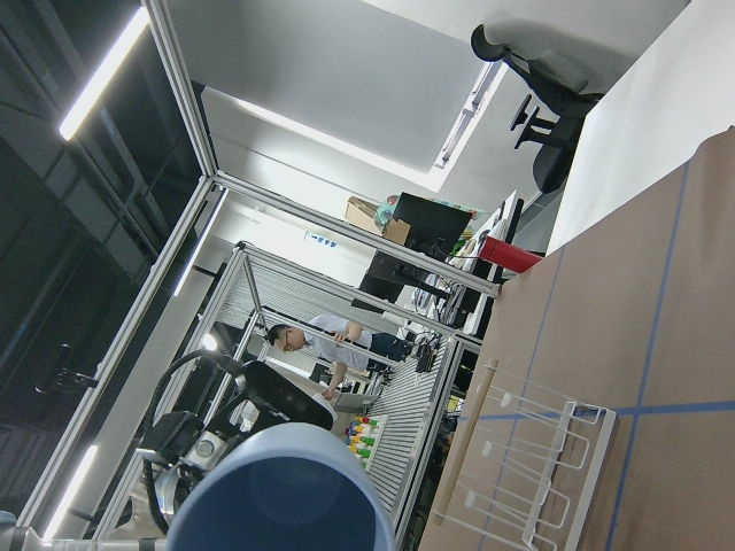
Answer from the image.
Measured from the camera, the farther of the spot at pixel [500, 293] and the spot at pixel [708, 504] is the spot at pixel [500, 293].
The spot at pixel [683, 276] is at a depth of 0.71m.
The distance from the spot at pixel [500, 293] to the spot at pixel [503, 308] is 0.10m.
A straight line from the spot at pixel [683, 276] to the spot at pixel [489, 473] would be 0.59m long.
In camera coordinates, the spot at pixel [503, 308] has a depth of 1.46m.
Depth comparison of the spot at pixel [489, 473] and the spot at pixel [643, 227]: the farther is the spot at pixel [489, 473].
